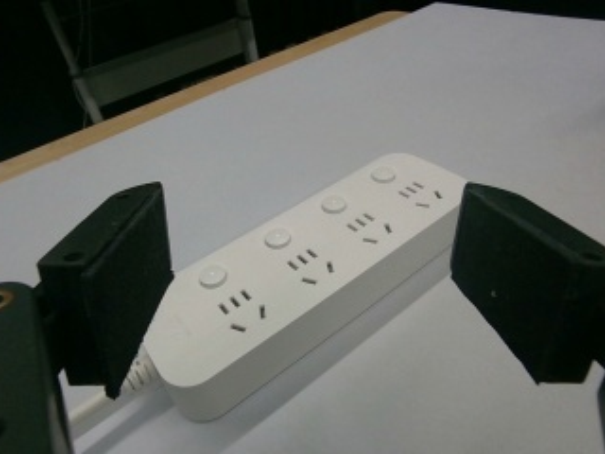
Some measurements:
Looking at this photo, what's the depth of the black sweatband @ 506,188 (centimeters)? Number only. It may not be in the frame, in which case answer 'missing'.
missing
What is the distance between the camera and the power strip @ 309,263 (centimeters)? Number only. It may not be in the frame, in which case answer 'missing'.
21.8
Determine whether the spot at 157,337 or the spot at 407,258 is closer to the camera.
spot at 157,337
